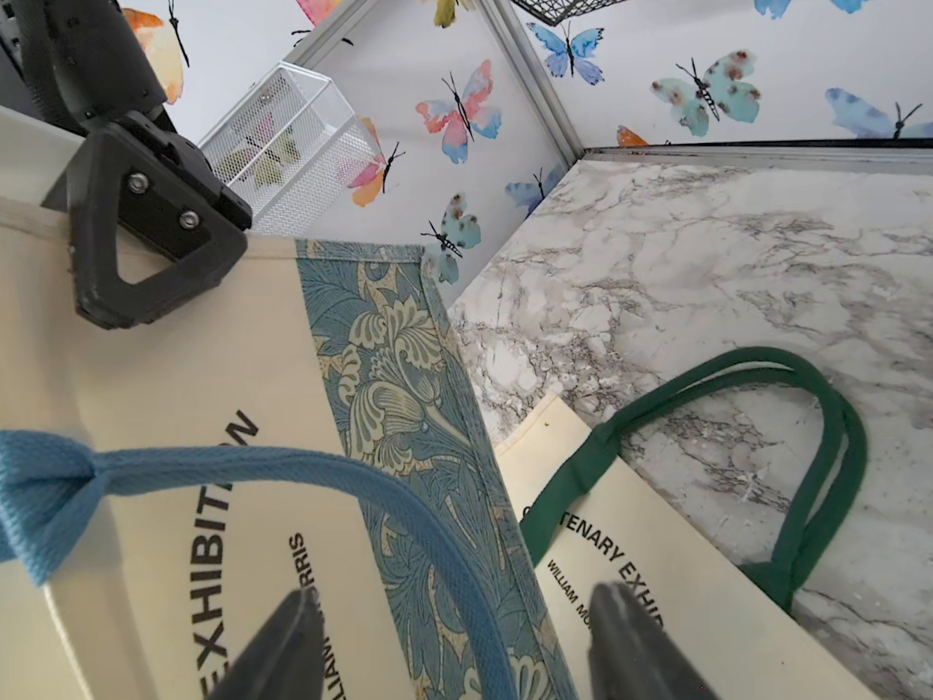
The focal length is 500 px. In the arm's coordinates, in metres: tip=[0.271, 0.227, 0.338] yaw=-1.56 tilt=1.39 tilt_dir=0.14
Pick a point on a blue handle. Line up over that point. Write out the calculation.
Blue handle: pixel (264, 471)
Spot straight below the gripper: below the image
Gap right in the image: about -0.069 m
Gap up in the image: about 0.058 m
Image right, in the arm's axes = (cos(yaw), sin(yaw)) = (cos(-1.56), sin(-1.56)) = (0.011, -1.000)
Image up, in the arm's axes = (-sin(yaw), cos(yaw)) = (1.000, 0.011)
Move = gap right * image right + gap up * image up = -0.069 * (0.011, -1.000) + 0.058 * (1.000, 0.011) = (0.057, 0.070) m
Goal = tip + move = (0.271, 0.227) + (0.057, 0.070) = (0.328, 0.297) m
Distance to move = sqrt(0.057^2 + 0.070^2) = 0.090 m
Lined up to begin with (within 0.02 m)? 0.090 >= 0.02, so no
